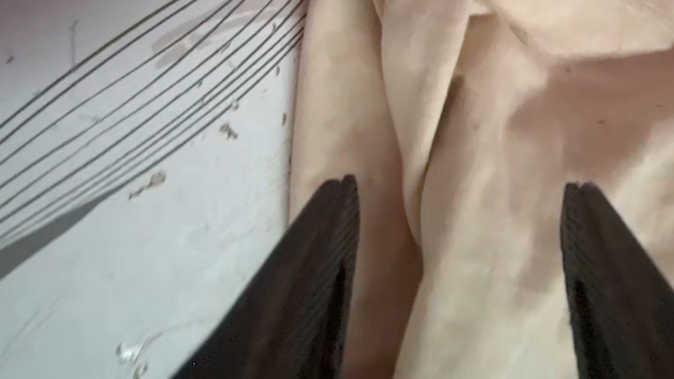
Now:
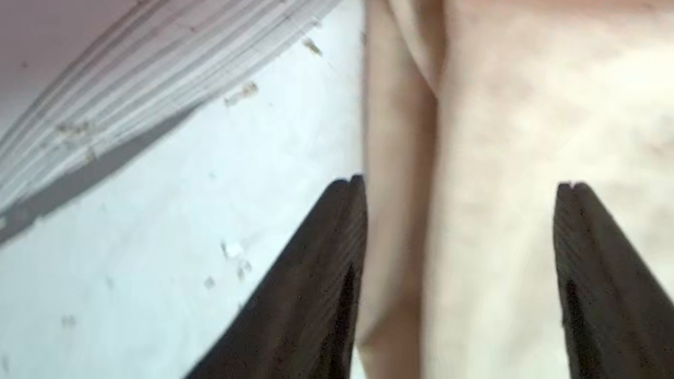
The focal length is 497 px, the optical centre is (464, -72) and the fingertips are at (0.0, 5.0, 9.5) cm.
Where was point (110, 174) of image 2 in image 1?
out of view
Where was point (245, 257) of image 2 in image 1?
[143, 358]
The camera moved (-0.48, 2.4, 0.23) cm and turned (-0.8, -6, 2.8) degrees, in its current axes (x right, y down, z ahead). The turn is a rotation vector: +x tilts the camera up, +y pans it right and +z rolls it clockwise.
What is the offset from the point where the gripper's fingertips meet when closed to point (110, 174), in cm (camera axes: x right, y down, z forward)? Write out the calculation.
Match in image 1: out of view, so can't triangulate
Estimated depth ~ 13.1 cm
Right of the camera ~ -9.3 cm
Down from the camera ~ 6.1 cm
From the fingertips = (right, down, depth) - fingertips = (-9.3, 6.1, 13.1) - (0.0, 5.0, 9.5) = (-9.3, 1.1, 3.6) cm
Between the fingers? no
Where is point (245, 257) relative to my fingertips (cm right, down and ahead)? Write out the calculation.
Match in image 1: (143, 358)
Lens distortion: small
Without the rotation = (143, 358) rotated by (0.8, 6, -2.8) degrees = (235, 335)
Disparity in y = 335 - 257 = 78 px
Pixels from centre = 335 - (-72) = 407 px
Depth = (focal length * move down - pixels from centre * move ahead) / disparity = (497 * 2.4 - 407 * 0.23) / 78 = (1192.8 - 93.61) / 78 = 1099.19 / 78 = 14.1 cm
Right of the camera ~ -6.2 cm
Down from the camera ~ 8.8 cm
From the fingertips = (right, down, depth) - fingertips = (-6.2, 8.8, 14.1) - (0.0, 5.0, 9.5) = (-6.2, 3.8, 4.6) cm
Between the fingers? no
